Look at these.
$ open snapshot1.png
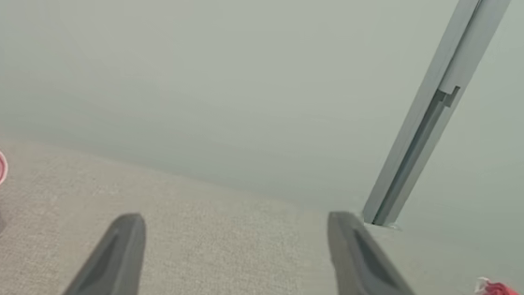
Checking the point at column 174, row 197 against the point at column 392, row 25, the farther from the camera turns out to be the point at column 392, row 25.
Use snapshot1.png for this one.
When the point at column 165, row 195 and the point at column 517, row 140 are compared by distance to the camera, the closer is the point at column 165, row 195.
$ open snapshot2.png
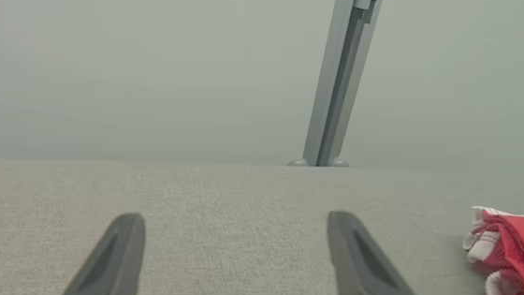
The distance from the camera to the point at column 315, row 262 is 303 mm.
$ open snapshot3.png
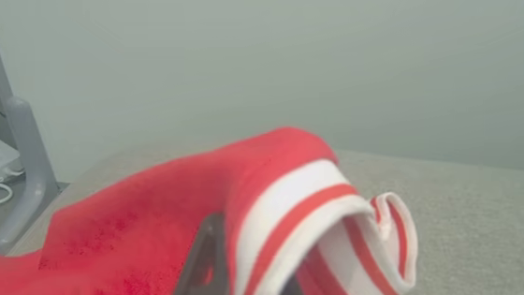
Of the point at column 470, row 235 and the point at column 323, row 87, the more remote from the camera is the point at column 323, row 87.
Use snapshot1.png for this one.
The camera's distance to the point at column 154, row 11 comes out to 675 mm.
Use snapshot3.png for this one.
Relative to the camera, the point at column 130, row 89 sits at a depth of 663 mm.
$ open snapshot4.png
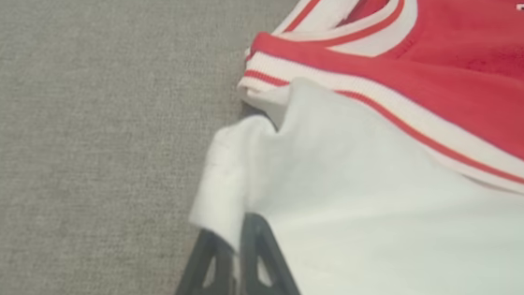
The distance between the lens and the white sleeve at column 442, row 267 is 133 mm.
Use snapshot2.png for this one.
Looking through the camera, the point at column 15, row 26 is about 590 mm away.
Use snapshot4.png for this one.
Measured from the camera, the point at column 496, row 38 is 214 mm away.
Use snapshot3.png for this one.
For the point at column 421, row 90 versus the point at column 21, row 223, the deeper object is the point at column 21, row 223.
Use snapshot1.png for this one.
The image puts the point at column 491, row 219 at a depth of 832 mm.
